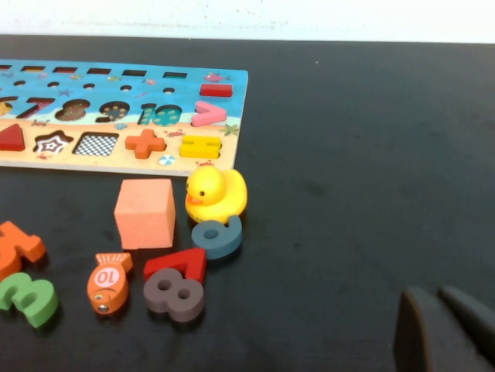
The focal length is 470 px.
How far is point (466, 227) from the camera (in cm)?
29.5
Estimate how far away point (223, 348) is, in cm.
23.5
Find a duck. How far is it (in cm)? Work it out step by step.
Position in the image: (215, 194)
Edges: (187, 193), (247, 195)
Span in the image = sqrt((247 - 187)^2 + (195 - 193)^2) = 60 px
Actual span: about 3.8 cm
Depth = focal length * actual span / span in the image = 470 * 3.8 / 60 = 29.8 cm
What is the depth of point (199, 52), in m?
0.467
